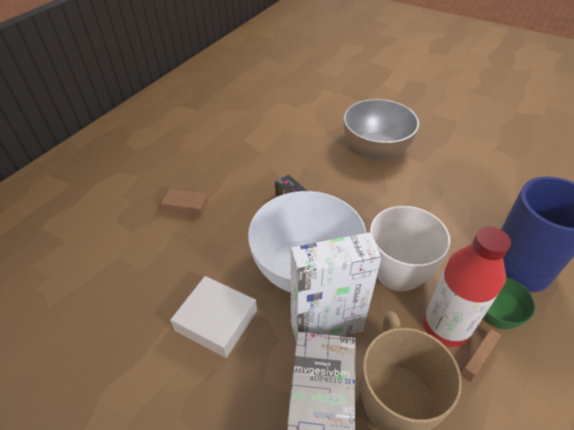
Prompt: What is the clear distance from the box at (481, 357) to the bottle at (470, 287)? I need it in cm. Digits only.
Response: 1.2

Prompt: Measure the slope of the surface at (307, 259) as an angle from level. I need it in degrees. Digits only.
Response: 0

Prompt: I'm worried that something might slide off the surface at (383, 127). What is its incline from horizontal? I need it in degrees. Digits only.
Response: 50

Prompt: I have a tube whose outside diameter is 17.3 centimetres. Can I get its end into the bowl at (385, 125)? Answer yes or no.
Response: No

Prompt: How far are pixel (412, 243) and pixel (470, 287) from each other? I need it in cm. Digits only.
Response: 16.0

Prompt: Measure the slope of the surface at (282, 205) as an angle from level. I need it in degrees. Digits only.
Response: 81

